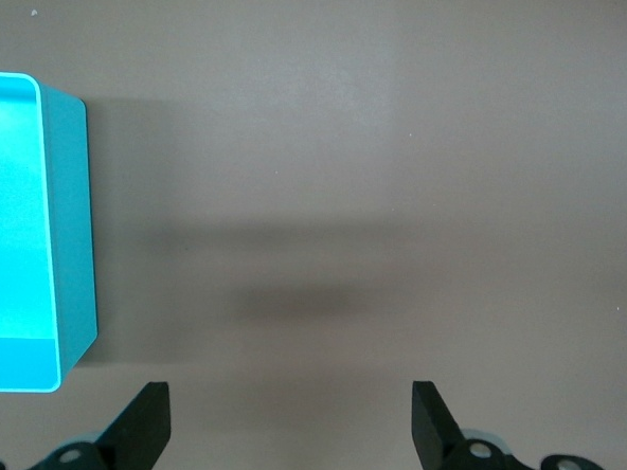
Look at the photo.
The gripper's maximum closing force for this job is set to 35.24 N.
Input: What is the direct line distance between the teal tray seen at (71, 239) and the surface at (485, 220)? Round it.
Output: Approximately 19 inches.
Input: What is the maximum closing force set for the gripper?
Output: The maximum closing force is set to 35.24 N.
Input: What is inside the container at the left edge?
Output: Nothing visible; the part in view looks empty.
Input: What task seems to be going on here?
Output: It isn't clear, but the open gripper may be about to pick something up or put something into the container.
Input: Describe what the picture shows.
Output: Two black gripper fingers reach in from the bottom over a plain grey-brown surface, with a bright blue open container partly in view on the left.
